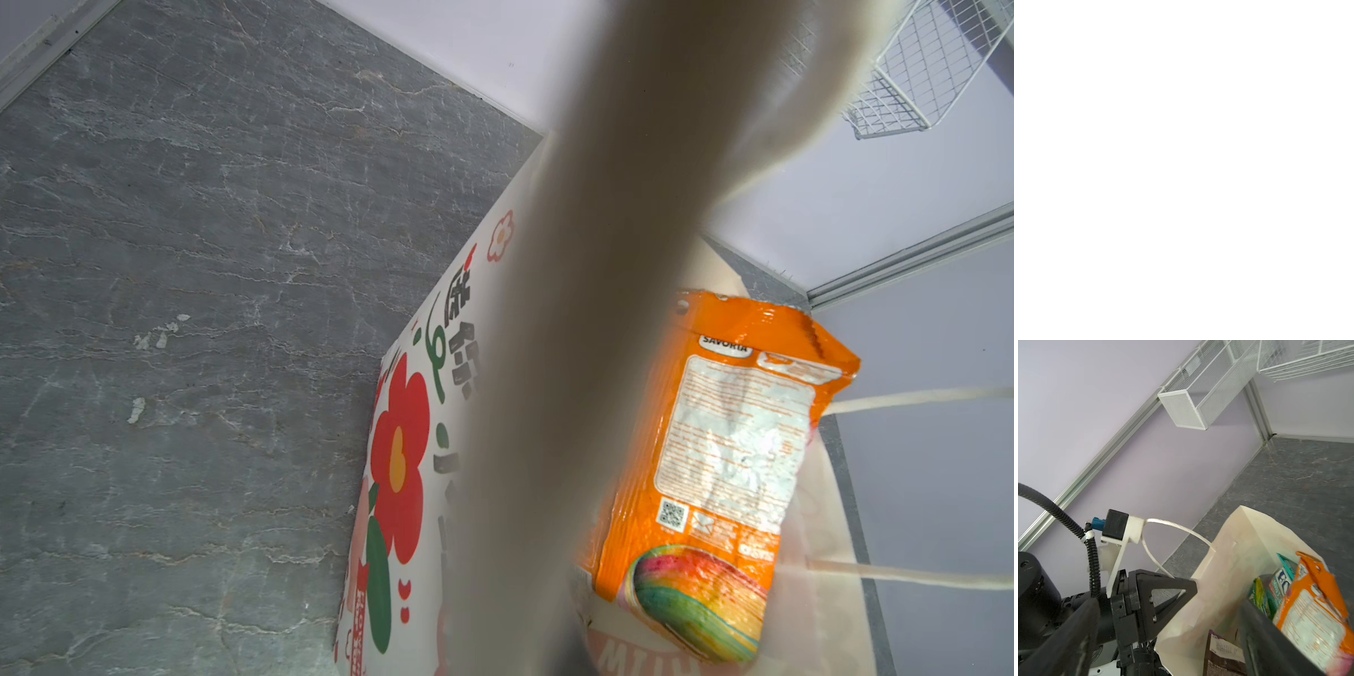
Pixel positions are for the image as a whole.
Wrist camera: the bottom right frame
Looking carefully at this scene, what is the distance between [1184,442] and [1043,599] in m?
0.551

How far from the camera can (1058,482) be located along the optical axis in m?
0.461

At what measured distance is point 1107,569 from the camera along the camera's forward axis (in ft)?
0.732

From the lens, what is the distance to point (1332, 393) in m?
0.524

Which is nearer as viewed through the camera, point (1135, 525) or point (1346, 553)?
point (1135, 525)

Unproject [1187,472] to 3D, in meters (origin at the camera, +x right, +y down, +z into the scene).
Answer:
(0.002, -0.119, 0.664)

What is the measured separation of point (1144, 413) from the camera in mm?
498

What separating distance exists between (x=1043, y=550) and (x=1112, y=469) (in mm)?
286

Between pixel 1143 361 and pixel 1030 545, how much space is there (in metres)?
0.535

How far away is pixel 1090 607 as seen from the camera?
0.297ft

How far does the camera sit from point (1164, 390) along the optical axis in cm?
49.6

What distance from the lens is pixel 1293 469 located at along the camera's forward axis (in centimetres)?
60.6

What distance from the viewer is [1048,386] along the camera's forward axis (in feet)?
1.274

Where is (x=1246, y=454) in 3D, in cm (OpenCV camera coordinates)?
(23.8, -20.3, 77.8)

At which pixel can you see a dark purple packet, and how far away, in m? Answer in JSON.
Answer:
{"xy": [1224, 657], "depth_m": 0.271}

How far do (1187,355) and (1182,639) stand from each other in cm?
63.1

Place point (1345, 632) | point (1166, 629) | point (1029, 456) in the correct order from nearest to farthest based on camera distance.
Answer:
point (1345, 632) < point (1166, 629) < point (1029, 456)

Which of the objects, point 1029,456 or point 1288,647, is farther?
point 1029,456
